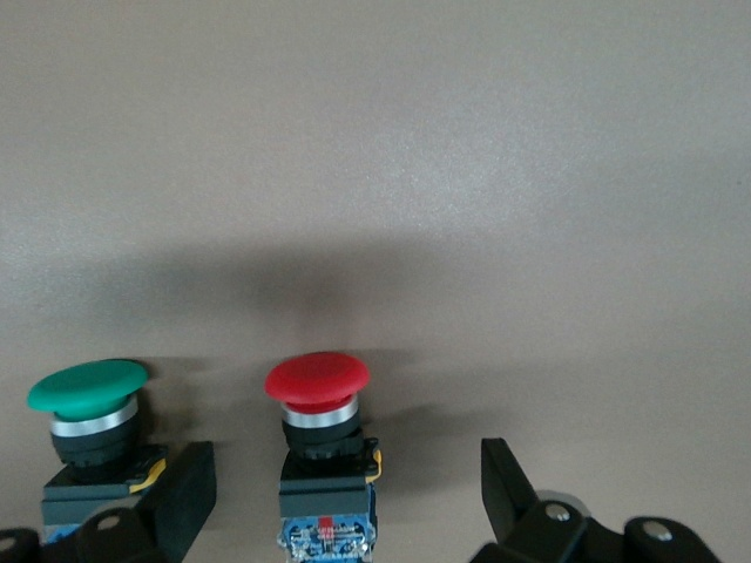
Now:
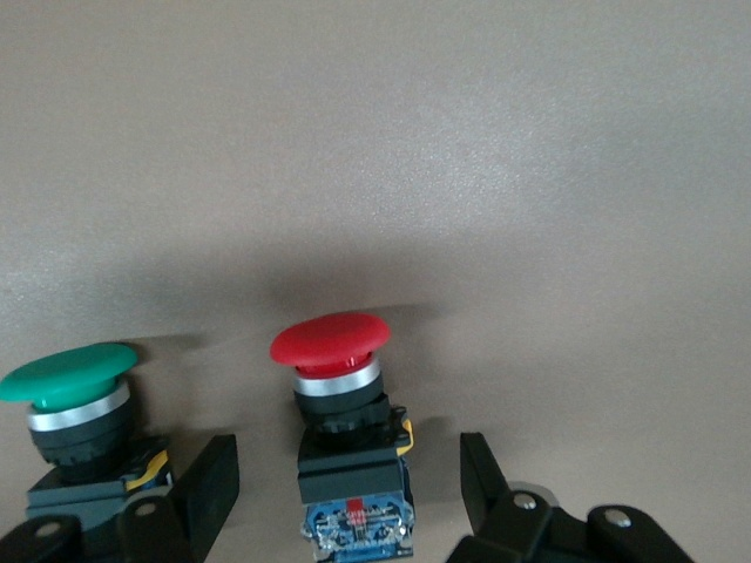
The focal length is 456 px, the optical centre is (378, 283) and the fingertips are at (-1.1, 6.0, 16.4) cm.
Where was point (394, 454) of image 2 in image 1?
[363, 482]
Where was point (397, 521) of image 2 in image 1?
[360, 539]
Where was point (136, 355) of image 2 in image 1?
[146, 374]
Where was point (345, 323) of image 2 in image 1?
[332, 365]
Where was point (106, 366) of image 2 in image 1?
[120, 385]
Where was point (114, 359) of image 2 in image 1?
[127, 378]
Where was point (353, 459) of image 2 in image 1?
[327, 483]
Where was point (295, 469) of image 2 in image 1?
[277, 485]
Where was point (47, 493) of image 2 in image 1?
[61, 489]
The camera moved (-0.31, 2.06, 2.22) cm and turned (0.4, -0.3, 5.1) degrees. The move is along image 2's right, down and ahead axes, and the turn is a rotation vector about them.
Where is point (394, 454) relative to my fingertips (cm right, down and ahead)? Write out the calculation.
Match in image 1: (363, 482)
Lens distortion: small
With the camera's turn undone = (363, 482) rotated by (-0.4, 0.3, -5.1) degrees = (383, 486)
Parallax in y = 486 - 454 = 32 px
Pixels from centre = 486 - 283 = 203 px
Depth = (focal length · move down - pixels from centre · move ahead) / parallax = (456 · 2.06 - 203 · 2.22) / 32 = (939.36 - 450.66) / 32 = 488.7 / 32 = 15.3 cm
Right of the camera = (x - centre x) · depth / focal length = (394 - 378) · 15.3 / 456 = 0.5 cm
Down from the camera = (y - centre y) · depth / focal length = (454 - 283) · 15.3 / 456 = 5.7 cm
From the fingertips = (right, down, depth) - fingertips = (0.5, 5.7, 15.3) - (-1.1, 6.0, 16.4) = (1.6, -0.3, -1.1) cm
Between the fingers? yes
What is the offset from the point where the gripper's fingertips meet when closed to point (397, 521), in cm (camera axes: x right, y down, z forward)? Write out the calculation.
Match in image 1: (360, 539)
Lens distortion: small
With the camera's turn undone = (360, 539) rotated by (-0.4, 0.3, -5.1) degrees = (385, 544)
Parallax in y = 544 - 521 = 23 px
Pixels from centre = 544 - 283 = 261 px
Depth = (focal length · move down - pixels from centre · move ahead) / parallax = (456 · 2.06 - 261 · 2.22) / 23 = (939.36 - 579.42) / 23 = 359.94 / 23 = 15.6 cm
Right of the camera = (x - centre x) · depth / focal length = (397 - 378) · 15.6 / 456 = 0.6 cm
Down from the camera = (y - centre y) · depth / focal length = (521 - 283) · 15.6 / 456 = 8.1 cm
From the fingertips = (right, down, depth) - fingertips = (0.6, 8.1, 15.6) - (-1.1, 6.0, 16.4) = (1.7, 2.1, -0.8) cm
Between the fingers? no
